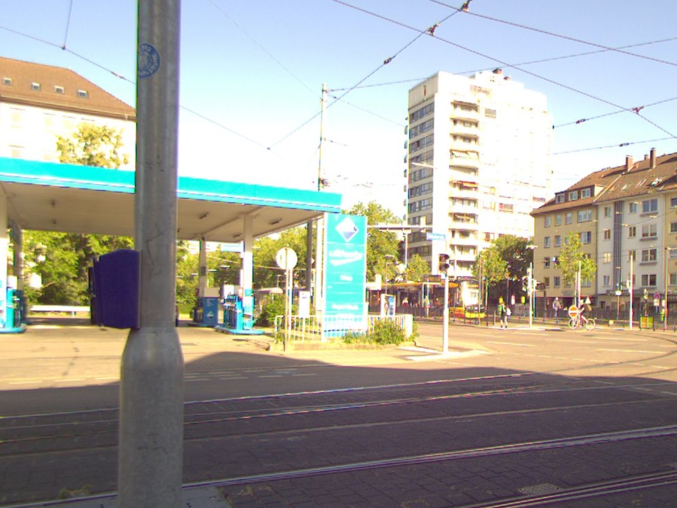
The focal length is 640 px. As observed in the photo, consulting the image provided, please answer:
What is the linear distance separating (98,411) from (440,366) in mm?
7349

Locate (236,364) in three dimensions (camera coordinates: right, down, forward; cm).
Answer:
(-228, 241, 1489)

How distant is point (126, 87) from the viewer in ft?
5.86

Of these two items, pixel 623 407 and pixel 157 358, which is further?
pixel 157 358

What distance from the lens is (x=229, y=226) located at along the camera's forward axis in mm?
33737

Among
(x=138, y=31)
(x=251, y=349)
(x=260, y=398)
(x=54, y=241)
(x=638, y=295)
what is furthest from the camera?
(x=638, y=295)

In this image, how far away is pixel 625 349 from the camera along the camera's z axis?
17.5 meters

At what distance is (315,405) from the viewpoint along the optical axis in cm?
820

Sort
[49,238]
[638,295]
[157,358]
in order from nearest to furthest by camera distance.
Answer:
[157,358] < [49,238] < [638,295]

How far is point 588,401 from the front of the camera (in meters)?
8.30

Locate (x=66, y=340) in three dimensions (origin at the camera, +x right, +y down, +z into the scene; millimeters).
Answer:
(-7353, 2328, 18786)

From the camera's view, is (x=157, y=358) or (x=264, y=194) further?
(x=264, y=194)

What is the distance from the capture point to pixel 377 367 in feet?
42.9

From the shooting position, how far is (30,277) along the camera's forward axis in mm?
59037

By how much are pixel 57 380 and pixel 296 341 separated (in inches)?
298

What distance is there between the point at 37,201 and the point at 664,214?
207ft

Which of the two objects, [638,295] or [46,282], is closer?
[46,282]

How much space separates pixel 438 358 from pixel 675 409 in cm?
853

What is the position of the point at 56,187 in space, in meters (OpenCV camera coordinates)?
(-9.16, -2.05, 23.05)

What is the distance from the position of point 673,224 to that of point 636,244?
5519 millimetres

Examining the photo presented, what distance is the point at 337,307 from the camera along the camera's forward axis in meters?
19.9

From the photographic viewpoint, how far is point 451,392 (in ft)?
30.7

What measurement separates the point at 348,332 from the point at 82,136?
44.1 m
